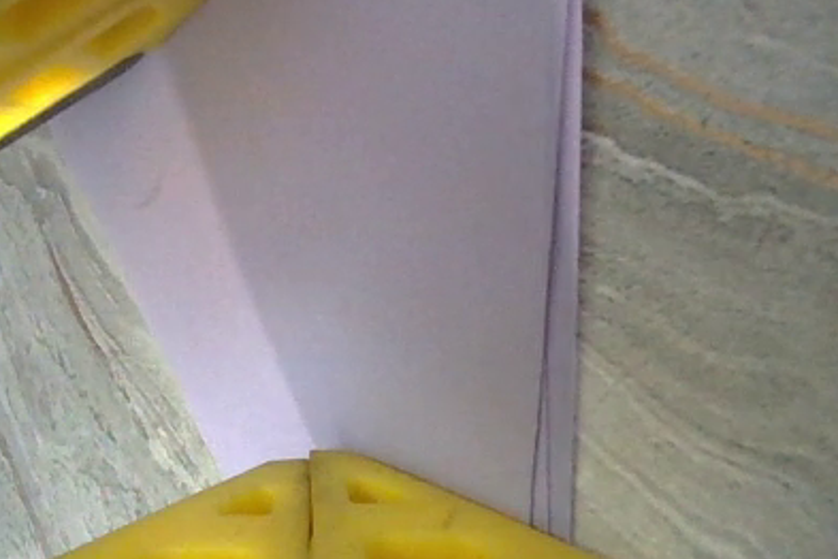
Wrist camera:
**Q: fingertip offset to the paper at (331, 188) in gripper frame?**
right: 0.1 in; up: 1.3 in; forward: 0.5 in

